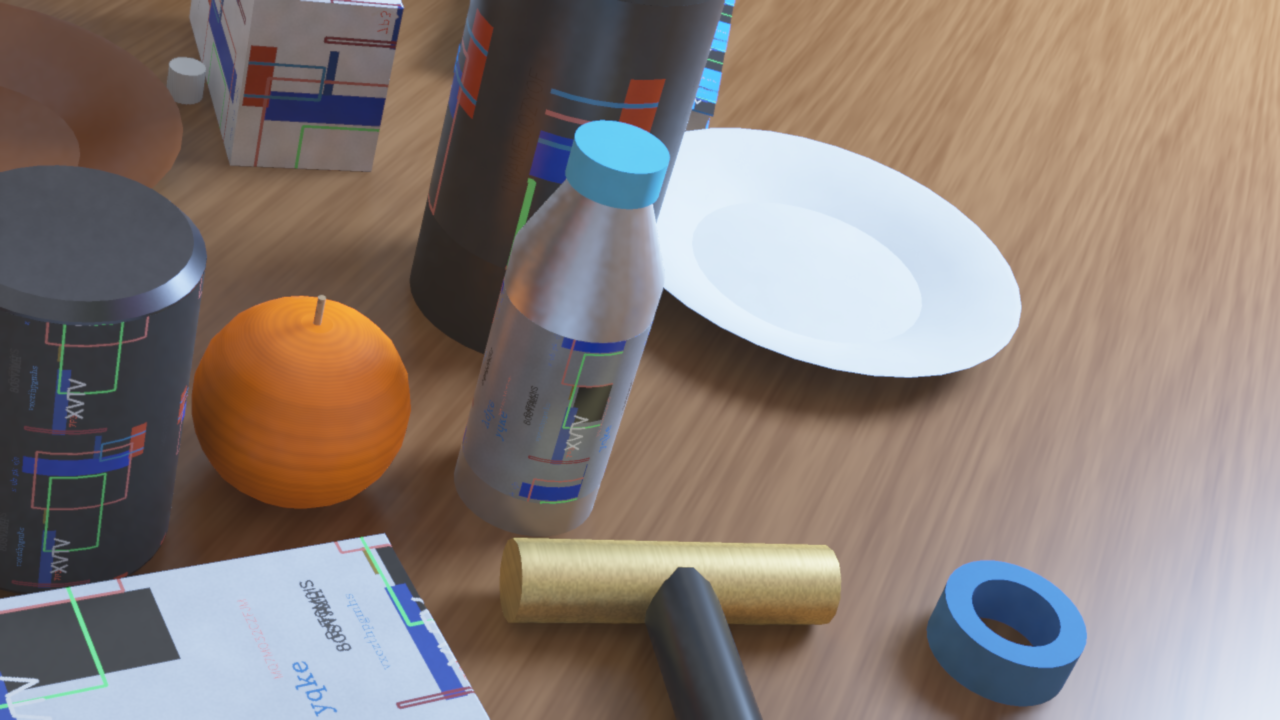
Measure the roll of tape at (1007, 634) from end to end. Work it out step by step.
True size ≈ 4.9 cm
Edge pixels: (939, 600), (1073, 667)
Size in the image = √((1073 − 939)² + (667 − 600)²) = 150 px
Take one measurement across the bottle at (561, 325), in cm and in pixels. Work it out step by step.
True size ≈ 4.9 cm
Edge pixels: (496, 308), (643, 348)
Size in the image = √((643 − 496)² + (348 − 308)²) = 152 px
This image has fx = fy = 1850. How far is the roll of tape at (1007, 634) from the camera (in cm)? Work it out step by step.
Depth = focal length × true size ÷ size in the image = 1850 × 4.9 ÷ 150 = 60.4 cm
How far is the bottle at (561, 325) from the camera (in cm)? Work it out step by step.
Depth = focal length × true size ÷ size in the image = 1850 × 4.9 ÷ 152 = 59.6 cm
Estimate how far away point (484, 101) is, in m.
0.65
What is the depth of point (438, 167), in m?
0.69
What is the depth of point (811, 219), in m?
0.84
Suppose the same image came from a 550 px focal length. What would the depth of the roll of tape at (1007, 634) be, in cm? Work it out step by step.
Depth = focal length × true size ÷ size in the image = 550 × 4.9 ÷ 150 = 18.0 cm
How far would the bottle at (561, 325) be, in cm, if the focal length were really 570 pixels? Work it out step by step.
Depth = focal length × true size ÷ size in the image = 570 × 4.9 ÷ 152 = 18.4 cm
